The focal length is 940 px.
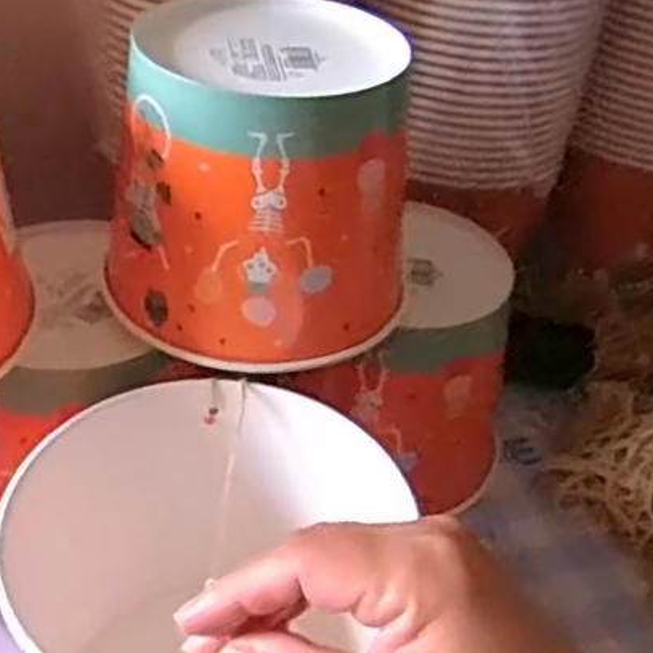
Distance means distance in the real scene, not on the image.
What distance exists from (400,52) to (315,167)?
0.082 metres

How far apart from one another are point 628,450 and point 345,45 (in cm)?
29.9

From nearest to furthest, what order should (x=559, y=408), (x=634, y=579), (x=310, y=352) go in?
(x=310, y=352) < (x=634, y=579) < (x=559, y=408)

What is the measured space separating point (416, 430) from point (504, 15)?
0.813ft

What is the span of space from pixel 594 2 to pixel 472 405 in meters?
0.264

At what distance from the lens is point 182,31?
44.0cm

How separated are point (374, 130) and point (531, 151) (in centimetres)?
21.9

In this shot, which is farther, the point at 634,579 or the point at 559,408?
the point at 559,408

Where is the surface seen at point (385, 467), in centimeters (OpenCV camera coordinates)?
(2.6, 6.0, 41.7)

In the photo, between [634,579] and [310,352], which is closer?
[310,352]

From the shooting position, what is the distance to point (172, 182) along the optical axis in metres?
0.410

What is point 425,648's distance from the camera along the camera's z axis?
27.2cm

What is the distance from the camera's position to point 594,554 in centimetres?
55.6

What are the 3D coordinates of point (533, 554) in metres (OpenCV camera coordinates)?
(0.118, 0.128, 0.556)

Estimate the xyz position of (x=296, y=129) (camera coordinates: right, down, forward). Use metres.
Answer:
(-0.013, -0.084, 0.387)

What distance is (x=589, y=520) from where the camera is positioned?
57.6 centimetres

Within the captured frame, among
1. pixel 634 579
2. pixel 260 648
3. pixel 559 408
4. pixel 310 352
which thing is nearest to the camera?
pixel 260 648

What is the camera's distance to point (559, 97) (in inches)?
23.23

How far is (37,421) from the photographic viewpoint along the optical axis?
1.474 feet

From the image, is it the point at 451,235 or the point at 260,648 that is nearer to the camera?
the point at 260,648

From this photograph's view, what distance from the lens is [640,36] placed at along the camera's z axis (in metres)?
0.616

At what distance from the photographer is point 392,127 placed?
42.7 cm

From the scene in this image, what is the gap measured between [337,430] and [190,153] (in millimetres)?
141
